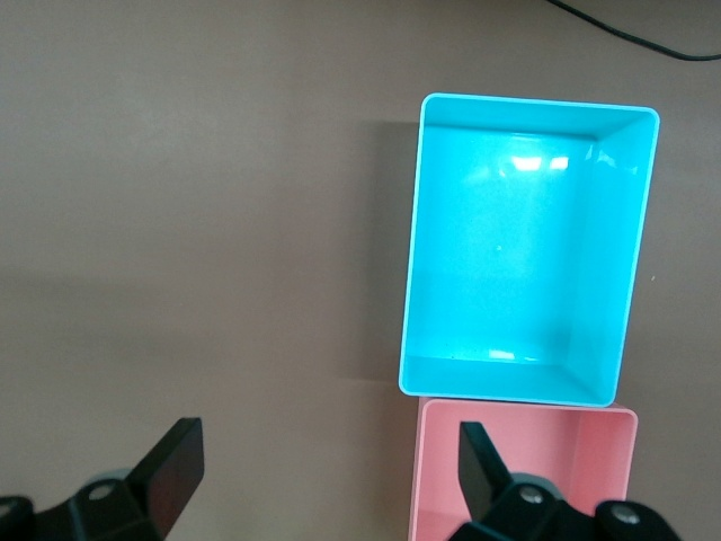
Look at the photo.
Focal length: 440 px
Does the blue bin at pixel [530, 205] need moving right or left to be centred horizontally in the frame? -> Left
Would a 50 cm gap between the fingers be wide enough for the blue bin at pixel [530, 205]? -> Yes
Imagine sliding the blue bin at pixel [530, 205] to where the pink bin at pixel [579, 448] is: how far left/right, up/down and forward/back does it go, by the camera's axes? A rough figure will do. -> Right: 8 cm, down: 32 cm, forward: 4 cm
